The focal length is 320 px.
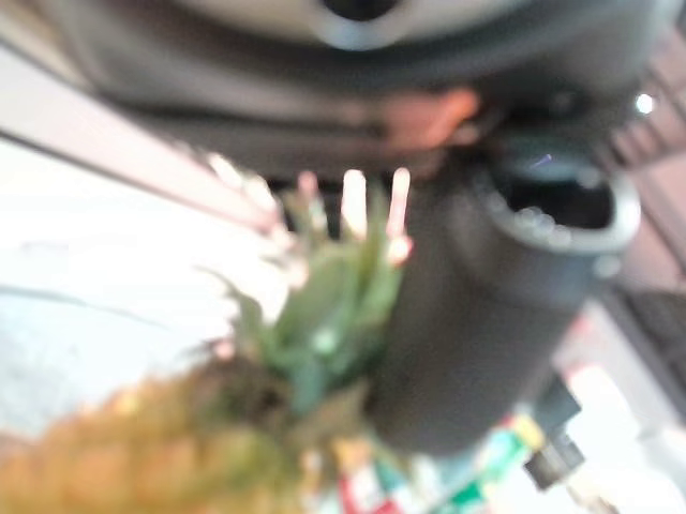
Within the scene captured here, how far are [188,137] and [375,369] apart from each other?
0.070 meters

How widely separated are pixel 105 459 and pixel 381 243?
0.095 meters

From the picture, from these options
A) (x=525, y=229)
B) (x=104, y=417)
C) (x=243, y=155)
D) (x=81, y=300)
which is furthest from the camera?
(x=81, y=300)

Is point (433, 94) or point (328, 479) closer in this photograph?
point (433, 94)

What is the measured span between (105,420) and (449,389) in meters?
0.091

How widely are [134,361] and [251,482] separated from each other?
0.195 m

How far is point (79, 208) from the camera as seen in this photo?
0.771 m

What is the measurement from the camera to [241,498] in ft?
0.265

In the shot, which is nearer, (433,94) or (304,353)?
(433,94)

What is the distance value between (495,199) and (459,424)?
54 millimetres

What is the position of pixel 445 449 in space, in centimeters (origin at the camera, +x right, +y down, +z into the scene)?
(2.2, 4.7, 8.4)

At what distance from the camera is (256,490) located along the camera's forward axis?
0.083m

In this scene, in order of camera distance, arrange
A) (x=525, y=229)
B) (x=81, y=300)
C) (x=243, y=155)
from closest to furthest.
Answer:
(x=525, y=229)
(x=243, y=155)
(x=81, y=300)

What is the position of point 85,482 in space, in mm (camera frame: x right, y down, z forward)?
(-64, 50, 76)

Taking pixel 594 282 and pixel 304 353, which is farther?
pixel 304 353

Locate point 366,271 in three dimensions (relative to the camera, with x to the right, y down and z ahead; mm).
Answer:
(2, 1, 107)

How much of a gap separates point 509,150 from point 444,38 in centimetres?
2.0

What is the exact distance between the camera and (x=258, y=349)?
104 mm

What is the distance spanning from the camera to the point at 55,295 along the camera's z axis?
20.0 centimetres

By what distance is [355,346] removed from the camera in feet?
0.316

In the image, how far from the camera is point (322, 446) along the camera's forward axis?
0.304ft

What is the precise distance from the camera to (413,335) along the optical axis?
0.226 feet

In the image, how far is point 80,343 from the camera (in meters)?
0.194
